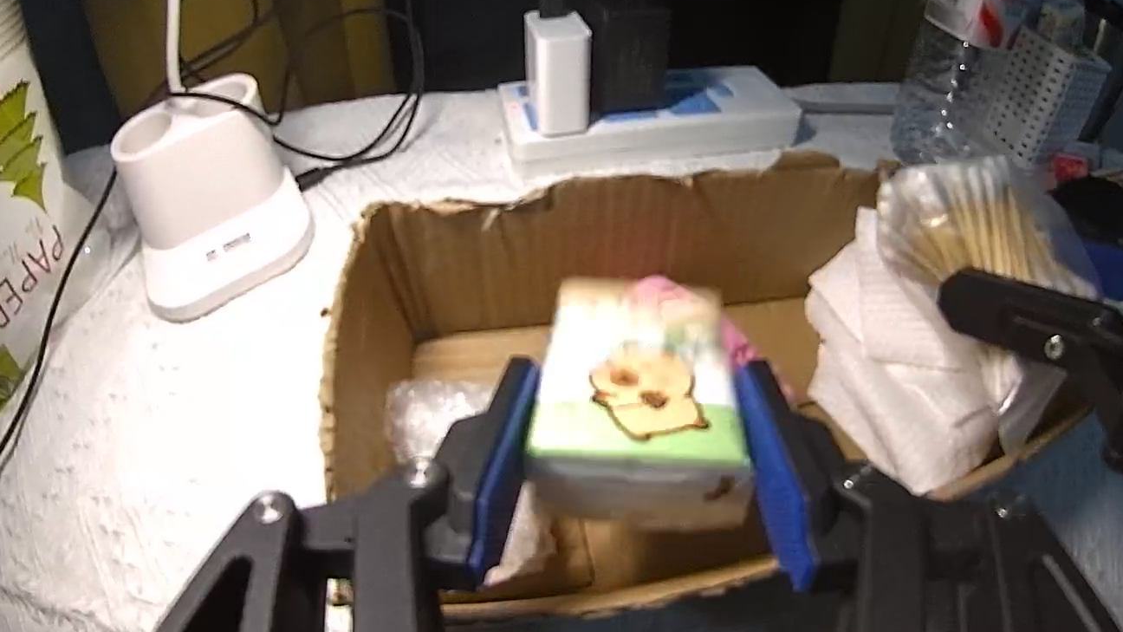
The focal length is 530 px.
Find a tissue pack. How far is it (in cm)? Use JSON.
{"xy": [635, 434], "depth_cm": 9.6}
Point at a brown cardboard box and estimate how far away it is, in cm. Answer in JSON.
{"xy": [447, 289], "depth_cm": 18.8}
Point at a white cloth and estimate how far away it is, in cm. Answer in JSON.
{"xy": [899, 380], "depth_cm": 15.8}
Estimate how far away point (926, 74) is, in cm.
30.6
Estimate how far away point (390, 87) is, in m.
0.462
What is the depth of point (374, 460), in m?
0.126
